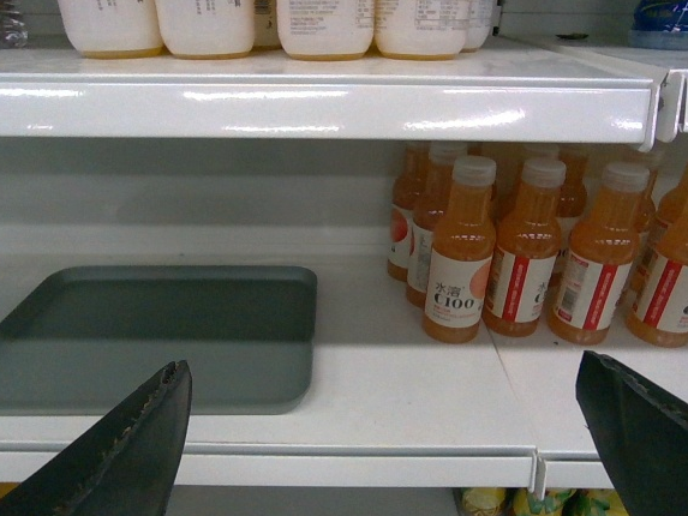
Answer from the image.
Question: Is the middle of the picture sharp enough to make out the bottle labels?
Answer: Yes, the bottle labels are in fairly clear focus.

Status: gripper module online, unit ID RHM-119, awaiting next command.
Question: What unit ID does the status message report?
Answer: The status message reports the unit ID RHM-119.

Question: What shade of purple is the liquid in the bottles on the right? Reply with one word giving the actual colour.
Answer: Orange

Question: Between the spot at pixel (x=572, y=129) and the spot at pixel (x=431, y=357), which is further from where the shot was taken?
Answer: The spot at pixel (x=431, y=357), it's more distant.

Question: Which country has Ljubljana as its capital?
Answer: Slovenia

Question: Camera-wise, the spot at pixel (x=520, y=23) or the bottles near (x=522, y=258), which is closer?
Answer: Going with the bottles near (x=522, y=258).

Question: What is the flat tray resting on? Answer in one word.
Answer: Shelf

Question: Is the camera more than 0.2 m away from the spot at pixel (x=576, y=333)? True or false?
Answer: True

